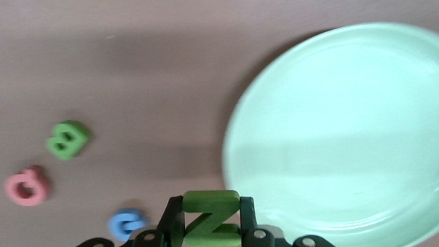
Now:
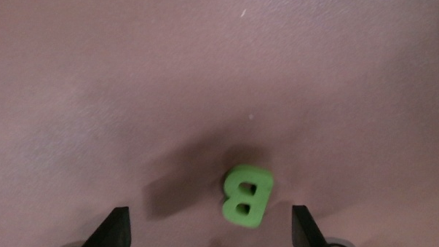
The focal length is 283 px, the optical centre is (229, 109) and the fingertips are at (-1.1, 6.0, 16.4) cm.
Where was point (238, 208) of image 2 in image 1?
[55, 145]
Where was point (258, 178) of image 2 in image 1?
[74, 134]
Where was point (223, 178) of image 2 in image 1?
[57, 123]
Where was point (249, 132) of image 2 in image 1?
[84, 106]
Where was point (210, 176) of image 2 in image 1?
[51, 118]
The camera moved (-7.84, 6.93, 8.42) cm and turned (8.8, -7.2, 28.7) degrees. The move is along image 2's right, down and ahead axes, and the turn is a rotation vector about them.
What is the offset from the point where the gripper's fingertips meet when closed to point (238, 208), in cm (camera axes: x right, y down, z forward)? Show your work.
Same point in image 1: (55, 145)
Lens distortion: small
With the camera's turn undone = (55, 145) rotated by (-8.8, 7.2, -28.7) degrees = (140, 256)
Shift in x = 140 - 238 = -98 px
Pixels from centre = 140 - 229 = -89 px
Depth = (focal length * move right - pixels from centre * move ahead) / shift = (283 * (-7.84) - (-89) * 8.42) / (-98) = (-2218.72 - (-749.38)) / (-98) = -1469.34 / (-98) = 15.0 cm
Right of the camera = (x - centre x) * depth / focal length = (238 - 229) * 15.0 / 283 = 0.5 cm
Down from the camera = (y - centre y) * depth / focal length = (208 - 109) * 15.0 / 283 = 5.2 cm
Offset = (right, down, depth) - fingertips = (0.5, 5.2, 15.0) - (-1.1, 6.0, 16.4) = (1.6, -0.8, -1.4) cm
If I closed now, would that point be between the fingertips? yes
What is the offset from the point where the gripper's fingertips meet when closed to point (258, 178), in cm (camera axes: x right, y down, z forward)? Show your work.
Same point in image 1: (74, 134)
Lens distortion: small
With the camera's turn undone = (74, 134) rotated by (-8.8, 7.2, -28.7) degrees = (151, 237)
Shift in x = 151 - 258 = -107 px
Pixels from centre = 151 - 229 = -78 px
Depth = (focal length * move right - pixels from centre * move ahead) / shift = (283 * (-7.84) - (-78) * 8.42) / (-107) = (-2218.72 - (-656.76)) / (-107) = -1561.96 / (-107) = 14.6 cm
Right of the camera = (x - centre x) * depth / focal length = (258 - 229) * 14.6 / 283 = 1.5 cm
Down from the camera = (y - centre y) * depth / focal length = (178 - 109) * 14.6 / 283 = 3.6 cm
Offset = (right, down, depth) - fingertips = (1.5, 3.6, 14.6) - (-1.1, 6.0, 16.4) = (2.6, -2.4, -1.8) cm
If I closed now, would that point be between the fingertips? no
